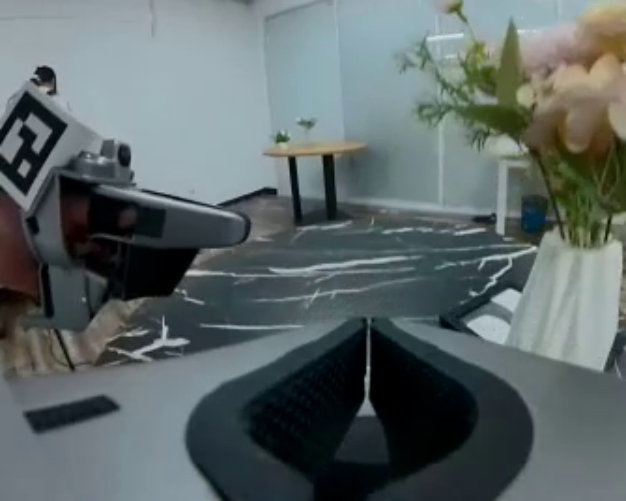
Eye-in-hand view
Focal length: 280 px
(1) Between pixel (516, 85) and pixel (275, 66), what's closest to the camera?
Solution: Pixel (516, 85) is closer.
(2) Between pixel (227, 28) and pixel (156, 58), what's closest to the camera?
Solution: Pixel (156, 58) is closer.
(3) Between pixel (438, 144) and pixel (202, 94), what's closest to the camera?
Solution: Pixel (438, 144) is closer.
(4) Q: distance between pixel (202, 94) and pixel (516, 85)? I need it in m. No need to be exact.
Solution: About 3.5 m.
(5) Estimate the camera's range to pixel (144, 172). I need it in m. No need to be exact.
Solution: It's roughly 2.7 m from the lens.
